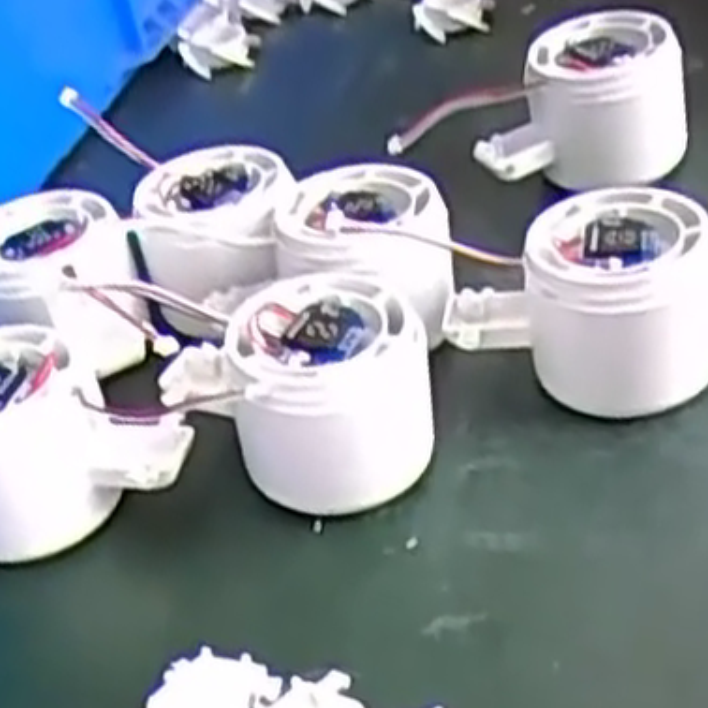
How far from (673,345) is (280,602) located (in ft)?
0.446

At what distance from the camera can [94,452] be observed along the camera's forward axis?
0.393 m

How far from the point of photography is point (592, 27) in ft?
1.711

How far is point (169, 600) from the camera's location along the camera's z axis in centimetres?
37.7

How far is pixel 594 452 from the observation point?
399 millimetres

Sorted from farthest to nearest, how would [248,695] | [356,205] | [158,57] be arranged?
1. [158,57]
2. [356,205]
3. [248,695]

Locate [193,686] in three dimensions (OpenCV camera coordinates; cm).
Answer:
(-4.1, 8.5, 33.6)

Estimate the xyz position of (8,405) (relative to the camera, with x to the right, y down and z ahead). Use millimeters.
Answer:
(-99, 15, 383)

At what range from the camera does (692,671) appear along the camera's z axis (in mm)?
324

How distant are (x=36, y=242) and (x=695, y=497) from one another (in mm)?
238

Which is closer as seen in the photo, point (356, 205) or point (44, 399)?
point (44, 399)

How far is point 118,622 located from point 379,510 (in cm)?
8.2

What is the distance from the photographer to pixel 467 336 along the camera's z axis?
416mm

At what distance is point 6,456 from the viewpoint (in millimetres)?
380

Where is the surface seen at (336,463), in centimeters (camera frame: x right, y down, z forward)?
(-0.5, 3.1, 37.8)

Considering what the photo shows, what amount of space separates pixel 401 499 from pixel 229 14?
0.396 m

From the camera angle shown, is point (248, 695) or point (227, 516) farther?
point (227, 516)

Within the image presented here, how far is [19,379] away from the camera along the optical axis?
0.395 metres

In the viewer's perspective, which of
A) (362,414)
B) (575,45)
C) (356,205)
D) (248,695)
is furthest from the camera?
(575,45)

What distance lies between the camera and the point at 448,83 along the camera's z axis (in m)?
0.658

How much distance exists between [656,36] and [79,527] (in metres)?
0.279

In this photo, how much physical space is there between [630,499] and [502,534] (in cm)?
3.9
